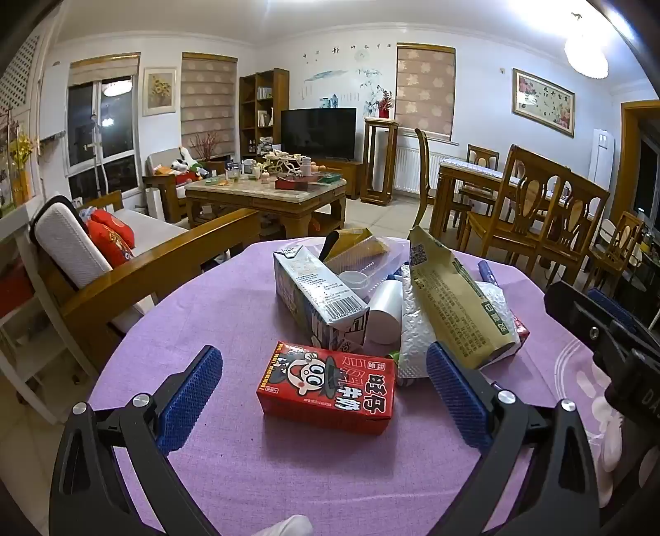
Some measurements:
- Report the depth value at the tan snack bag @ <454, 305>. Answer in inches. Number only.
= 6.6
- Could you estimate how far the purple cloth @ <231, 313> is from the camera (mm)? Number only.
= 243
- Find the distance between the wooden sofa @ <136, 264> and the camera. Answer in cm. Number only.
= 59.3
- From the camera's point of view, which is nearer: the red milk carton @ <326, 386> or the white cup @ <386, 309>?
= red milk carton
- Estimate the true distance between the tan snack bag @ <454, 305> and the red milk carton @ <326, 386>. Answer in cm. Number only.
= 10.7
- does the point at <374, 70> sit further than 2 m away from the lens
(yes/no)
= Yes.
